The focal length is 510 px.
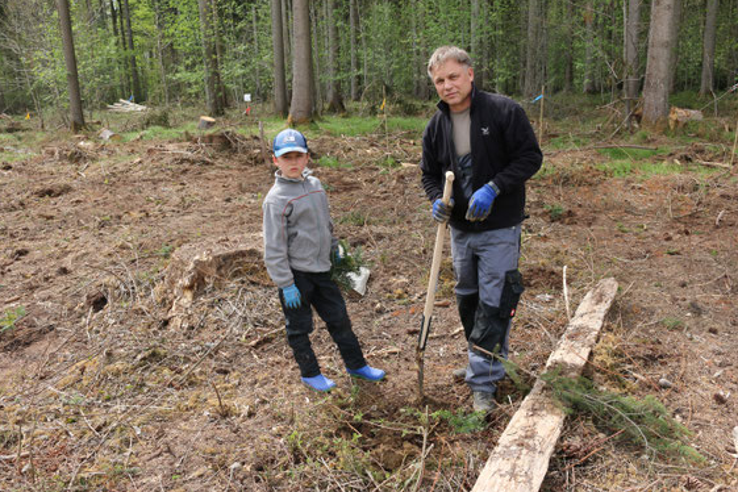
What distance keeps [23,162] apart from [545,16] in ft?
59.8

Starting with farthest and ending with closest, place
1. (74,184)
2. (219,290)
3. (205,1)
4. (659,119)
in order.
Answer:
(205,1) → (659,119) → (74,184) → (219,290)

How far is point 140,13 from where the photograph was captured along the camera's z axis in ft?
106

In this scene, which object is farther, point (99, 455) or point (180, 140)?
point (180, 140)

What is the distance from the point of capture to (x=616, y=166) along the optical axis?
926 centimetres

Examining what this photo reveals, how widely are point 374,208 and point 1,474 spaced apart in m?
5.55

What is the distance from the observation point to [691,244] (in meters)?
5.72

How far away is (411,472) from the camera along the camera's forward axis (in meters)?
2.65

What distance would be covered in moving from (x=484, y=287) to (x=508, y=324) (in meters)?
0.32

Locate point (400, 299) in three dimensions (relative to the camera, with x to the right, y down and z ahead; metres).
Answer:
(0.30, 0.51, 4.90)

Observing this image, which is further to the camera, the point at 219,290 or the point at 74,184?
the point at 74,184

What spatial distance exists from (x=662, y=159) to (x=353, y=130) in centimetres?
776

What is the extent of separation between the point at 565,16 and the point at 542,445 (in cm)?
2589

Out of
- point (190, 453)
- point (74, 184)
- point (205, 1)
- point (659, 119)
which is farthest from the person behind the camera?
point (205, 1)

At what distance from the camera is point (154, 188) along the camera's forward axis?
9.46 meters

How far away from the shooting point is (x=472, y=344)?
3.27 meters

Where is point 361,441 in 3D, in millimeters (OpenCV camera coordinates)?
(-46, 1152, 3020)

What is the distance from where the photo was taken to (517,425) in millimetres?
2742

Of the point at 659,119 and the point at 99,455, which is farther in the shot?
the point at 659,119

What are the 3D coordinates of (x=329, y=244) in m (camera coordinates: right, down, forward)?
(-0.26, -0.01, 3.45)

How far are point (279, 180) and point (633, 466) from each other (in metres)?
2.52

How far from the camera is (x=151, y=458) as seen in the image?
2.94 meters

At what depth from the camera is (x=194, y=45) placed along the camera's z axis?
834 inches
